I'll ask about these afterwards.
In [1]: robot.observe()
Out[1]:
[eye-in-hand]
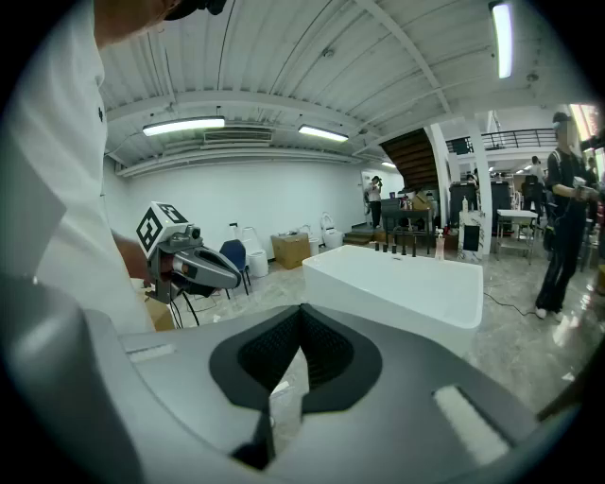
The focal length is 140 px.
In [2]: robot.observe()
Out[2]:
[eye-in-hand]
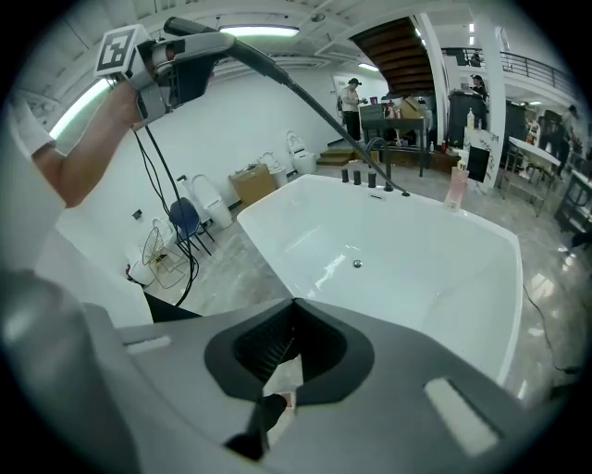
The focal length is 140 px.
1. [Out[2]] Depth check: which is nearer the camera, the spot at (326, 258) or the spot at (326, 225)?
The spot at (326, 258).
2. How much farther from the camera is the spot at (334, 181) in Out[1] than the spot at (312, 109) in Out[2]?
142 cm.
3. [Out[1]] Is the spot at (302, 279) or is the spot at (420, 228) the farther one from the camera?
The spot at (420, 228).
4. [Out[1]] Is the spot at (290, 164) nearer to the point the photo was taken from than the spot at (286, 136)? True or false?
False.
